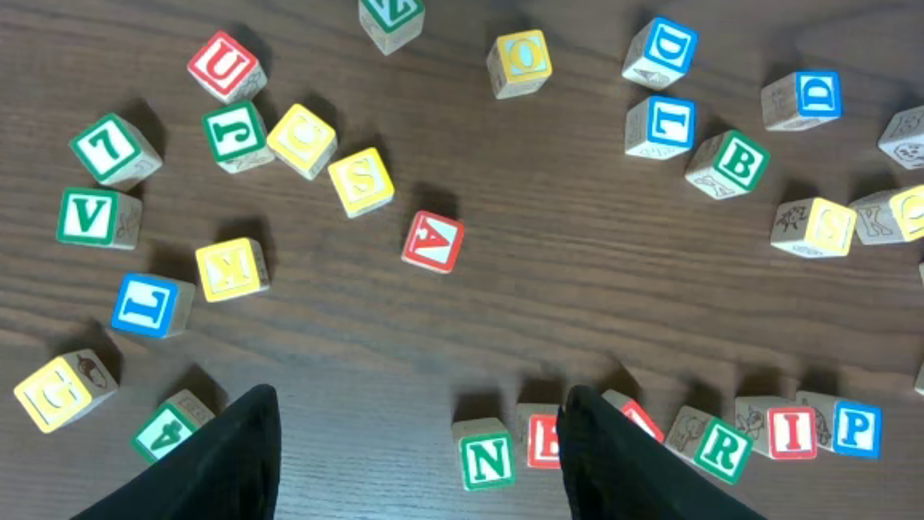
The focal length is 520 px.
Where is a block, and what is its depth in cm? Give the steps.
Position in the image: (66, 389)
Opposite edges: (47, 363), (84, 415)
Size in the image = √((84 - 47)² + (415 - 363)²) = 64 px
Physical size ≈ 3.4 cm
Depth = focal length × physical size / size in the image = 520 × 3.4 / 64 = 27.6 cm
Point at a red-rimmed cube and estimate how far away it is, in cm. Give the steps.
Position in the image: (432, 248)
Opposite edges: (408, 233), (460, 251)
Size in the image = √((460 - 408)² + (251 - 233)²) = 55 px
Physical size ≈ 3.1 cm
Depth = focal length × physical size / size in the image = 520 × 3.1 / 55 = 29.3 cm
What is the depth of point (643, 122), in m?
0.320
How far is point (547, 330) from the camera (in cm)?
32.9
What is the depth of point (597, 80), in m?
0.348
